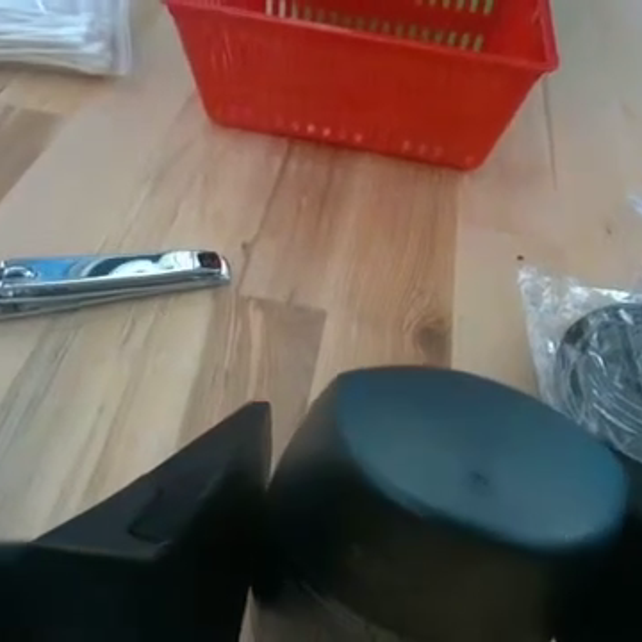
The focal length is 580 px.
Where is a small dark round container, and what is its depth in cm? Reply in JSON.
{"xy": [450, 493], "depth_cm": 6.6}
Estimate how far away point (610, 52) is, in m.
0.352
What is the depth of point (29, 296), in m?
0.181
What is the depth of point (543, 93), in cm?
31.2
